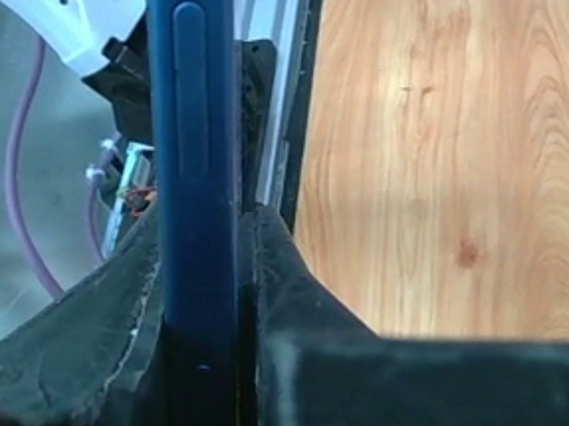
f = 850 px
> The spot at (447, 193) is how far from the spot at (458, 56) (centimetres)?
about 11.1 centimetres
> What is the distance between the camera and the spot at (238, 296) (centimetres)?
about 9.6 centimetres
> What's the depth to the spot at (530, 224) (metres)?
about 0.511 metres
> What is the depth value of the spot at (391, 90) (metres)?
about 0.602 metres
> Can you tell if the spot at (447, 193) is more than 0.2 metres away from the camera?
yes
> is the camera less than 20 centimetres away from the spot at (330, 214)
no
